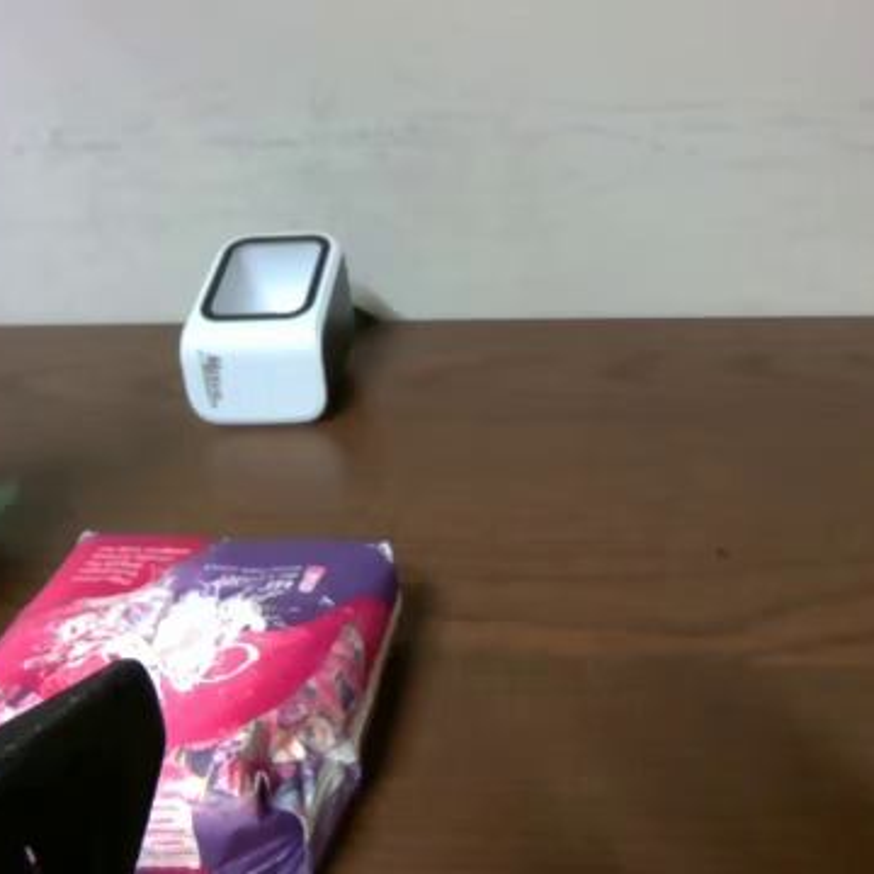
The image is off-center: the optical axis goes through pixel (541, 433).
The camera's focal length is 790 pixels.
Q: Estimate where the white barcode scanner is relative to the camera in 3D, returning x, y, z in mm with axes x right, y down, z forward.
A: (-162, -65, 469)
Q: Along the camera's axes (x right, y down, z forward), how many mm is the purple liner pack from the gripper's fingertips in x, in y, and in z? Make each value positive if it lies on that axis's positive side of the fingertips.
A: (-94, 26, 163)
